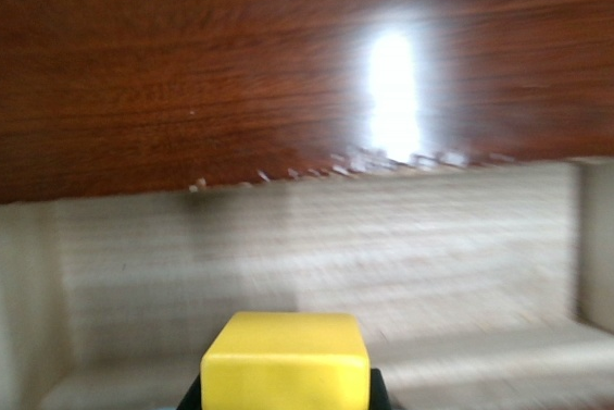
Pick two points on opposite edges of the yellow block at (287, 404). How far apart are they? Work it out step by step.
Actual size ≈ 4.9 cm
Edge pixels: (202, 404), (367, 404)
Size in the image = 367 − 202 = 165 px
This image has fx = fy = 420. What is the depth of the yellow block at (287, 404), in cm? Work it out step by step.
Depth = focal length × actual size / size in the image = 420 × 4.9 / 165 = 12.5 cm
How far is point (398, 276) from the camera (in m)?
0.249
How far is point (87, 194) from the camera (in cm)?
14.3
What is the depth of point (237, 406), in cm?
12.5
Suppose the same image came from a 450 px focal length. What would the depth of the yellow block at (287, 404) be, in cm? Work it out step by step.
Depth = focal length × actual size / size in the image = 450 × 4.9 / 165 = 13.4 cm
